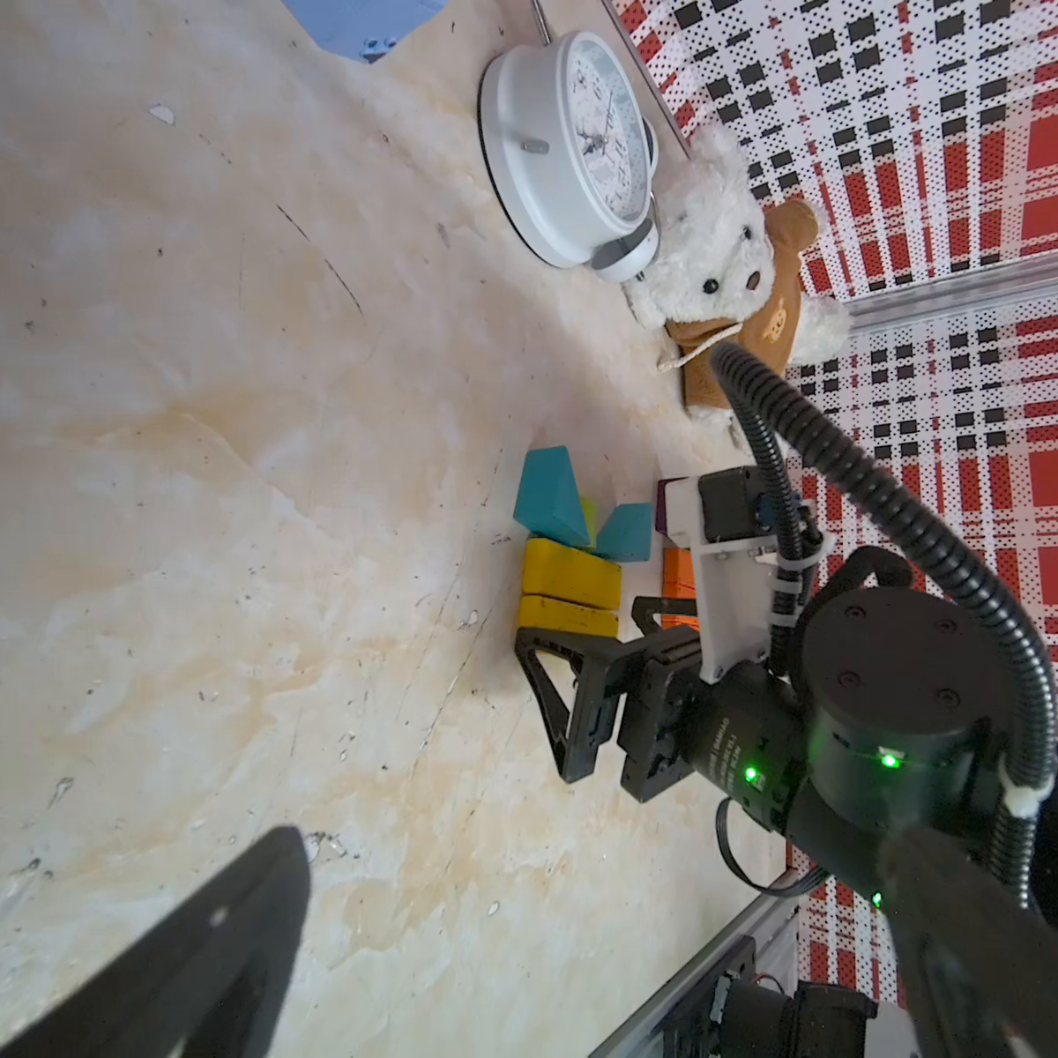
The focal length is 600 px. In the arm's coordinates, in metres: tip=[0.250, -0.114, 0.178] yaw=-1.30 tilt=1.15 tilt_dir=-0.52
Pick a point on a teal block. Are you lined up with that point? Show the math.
Teal block: at (547, 497)
Where the gripper would land, going straight down: (127, 770)
Error right in the picture ≈ 0.173 m
Error up in the picture ≈ 0.116 m
Picture right, in the arm's axes = (cos(yaw), sin(yaw)) = (cos(-1.30), sin(-1.30)) = (0.267, -0.964)
Picture up, in the arm's axes = (-sin(yaw), cos(yaw)) = (0.964, 0.267)
Move = error right × picture right + error up × picture up = 0.173 × (0.267, -0.964) + 0.116 × (0.964, 0.267) = (0.158, -0.136) m
New position = tip + move = (0.250, -0.114) + (0.158, -0.136) = (0.408, -0.250) m
Length of the move = √(0.158² + (-0.136)²) = 0.208 m
Lined up (within 0.02 m)? 0.208 ≥ 0.02, so no
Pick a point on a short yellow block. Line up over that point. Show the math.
Short yellow block: at (564, 575)
Where the gripper would land, going straight down: (127, 770)
Error right in the picture ≈ 0.204 m
Error up in the picture ≈ 0.079 m
Picture right, in the arm's axes = (cos(yaw), sin(yaw)) = (cos(-1.30), sin(-1.30)) = (0.267, -0.964)
Picture up, in the arm's axes = (-sin(yaw), cos(yaw)) = (0.964, 0.267)
Move = error right × picture right + error up × picture up = 0.204 × (0.267, -0.964) + 0.079 × (0.964, 0.267) = (0.131, -0.176) m
New position = tip + move = (0.250, -0.114) + (0.131, -0.176) = (0.381, -0.290) m
Length of the move = √(0.131² + (-0.176)²) = 0.219 m
Lined up before the move (within 0.02 m)? 0.219 ≥ 0.02, so no
